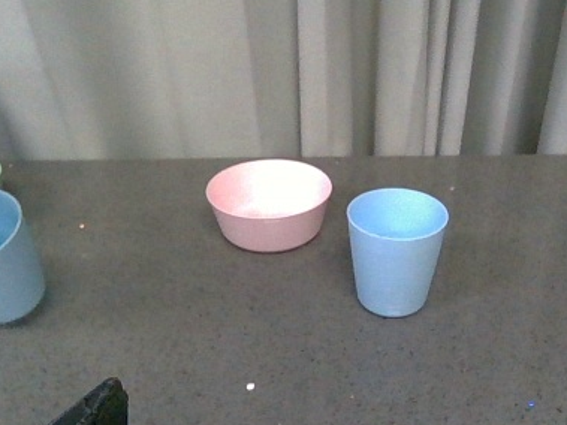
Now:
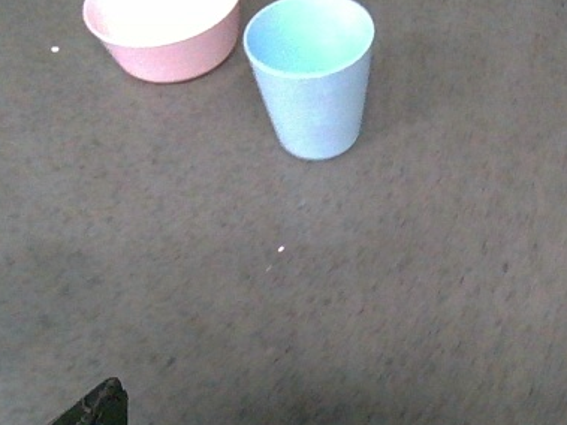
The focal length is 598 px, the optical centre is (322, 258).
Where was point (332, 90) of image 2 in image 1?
[415, 254]
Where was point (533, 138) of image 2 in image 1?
out of view
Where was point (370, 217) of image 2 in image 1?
[438, 363]
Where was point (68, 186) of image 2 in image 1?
[176, 320]
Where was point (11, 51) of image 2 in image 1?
[132, 220]
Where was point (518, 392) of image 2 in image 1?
out of view
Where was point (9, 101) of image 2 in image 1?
[129, 254]
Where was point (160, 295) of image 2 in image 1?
[257, 410]
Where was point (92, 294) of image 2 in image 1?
[195, 404]
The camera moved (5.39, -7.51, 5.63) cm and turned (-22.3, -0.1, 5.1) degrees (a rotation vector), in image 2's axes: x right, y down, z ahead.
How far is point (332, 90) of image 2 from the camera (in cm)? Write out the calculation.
Same point in image 1: (415, 254)
Lens distortion: small
Without the rotation = (415, 254) rotated by (22.3, 0.1, -5.1) degrees = (412, -1)
Disparity in y = -1 - 90 = -91 px
Pixels from centre = -1 - 258 = -259 px
Depth = (focal length * move down - pixels from centre * move ahead) / disparity = (598 * (-7.51) - (-259) * 5.63) / (-91) = (-4490.98 - (-1458.17)) / (-91) = -3032.81 / (-91) = 33.3 cm
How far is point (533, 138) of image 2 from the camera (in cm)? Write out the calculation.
Same point in image 1: out of view, so can't triangulate
Depth ~ 39.7 cm
